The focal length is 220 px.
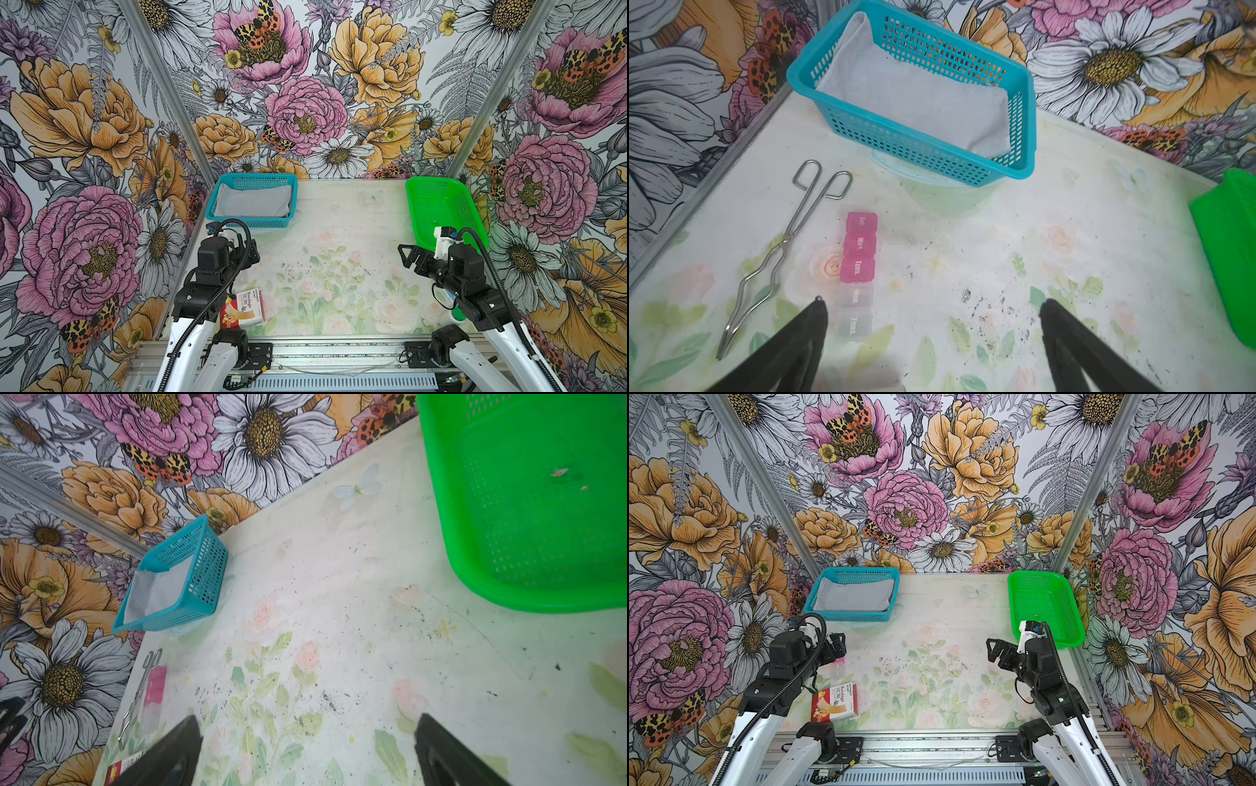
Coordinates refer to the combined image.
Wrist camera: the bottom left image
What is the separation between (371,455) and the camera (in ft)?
1.54

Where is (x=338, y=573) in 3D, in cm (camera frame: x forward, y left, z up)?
(39.4, -5.5, 4.6)

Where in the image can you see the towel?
(156, 591)

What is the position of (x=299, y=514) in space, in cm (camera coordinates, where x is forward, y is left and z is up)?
(52.5, 1.9, 19.3)

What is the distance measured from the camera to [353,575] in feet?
1.23

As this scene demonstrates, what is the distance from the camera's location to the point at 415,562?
0.32 metres

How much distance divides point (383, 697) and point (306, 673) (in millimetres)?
121

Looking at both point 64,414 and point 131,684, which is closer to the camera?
point 64,414

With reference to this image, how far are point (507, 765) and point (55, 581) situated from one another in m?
1.02

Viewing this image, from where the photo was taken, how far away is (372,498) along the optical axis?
0.42 m

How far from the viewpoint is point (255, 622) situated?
0.46 meters

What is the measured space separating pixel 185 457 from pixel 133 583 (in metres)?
0.38

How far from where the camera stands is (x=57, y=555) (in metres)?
0.64

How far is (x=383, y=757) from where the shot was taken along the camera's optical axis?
25.4 cm

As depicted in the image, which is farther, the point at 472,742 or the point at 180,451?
the point at 180,451

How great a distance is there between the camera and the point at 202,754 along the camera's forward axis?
40.1 cm

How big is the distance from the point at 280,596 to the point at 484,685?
33.9 centimetres

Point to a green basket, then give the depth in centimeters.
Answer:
(526, 512), 26.7 centimeters

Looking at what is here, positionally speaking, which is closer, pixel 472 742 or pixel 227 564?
pixel 472 742
